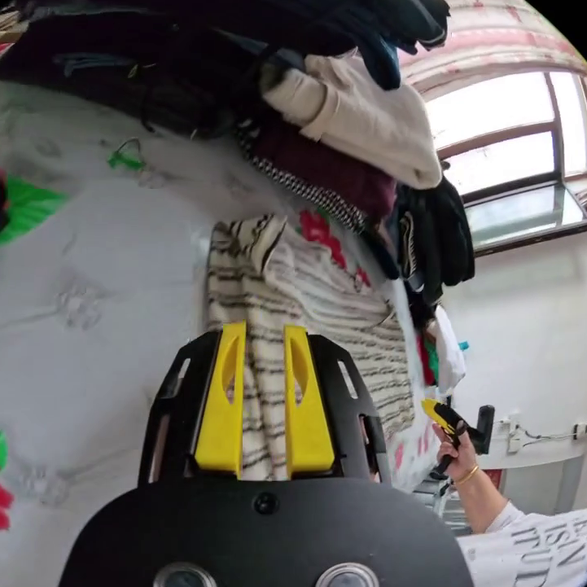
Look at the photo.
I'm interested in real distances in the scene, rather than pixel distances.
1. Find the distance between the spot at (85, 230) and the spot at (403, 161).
35.6cm
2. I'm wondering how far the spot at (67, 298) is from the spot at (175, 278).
8.7cm
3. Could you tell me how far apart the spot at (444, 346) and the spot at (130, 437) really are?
99.8cm
